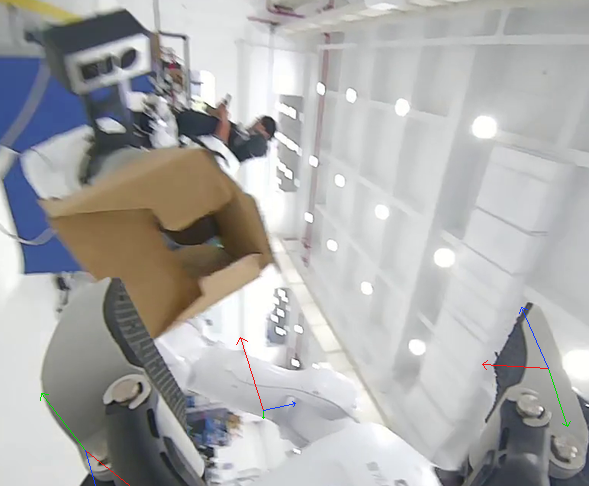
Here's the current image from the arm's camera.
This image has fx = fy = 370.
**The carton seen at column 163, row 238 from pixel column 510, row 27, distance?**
5.24 meters.

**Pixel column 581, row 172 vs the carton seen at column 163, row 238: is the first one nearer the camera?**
No.

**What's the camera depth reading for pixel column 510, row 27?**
4.10 meters.

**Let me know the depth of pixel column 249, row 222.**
0.20 meters.

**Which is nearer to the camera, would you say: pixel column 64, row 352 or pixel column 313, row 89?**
Pixel column 64, row 352.

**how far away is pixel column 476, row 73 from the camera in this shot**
4.33 meters.

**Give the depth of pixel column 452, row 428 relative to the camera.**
4.76 meters.

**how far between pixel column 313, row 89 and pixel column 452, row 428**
6.96 meters.

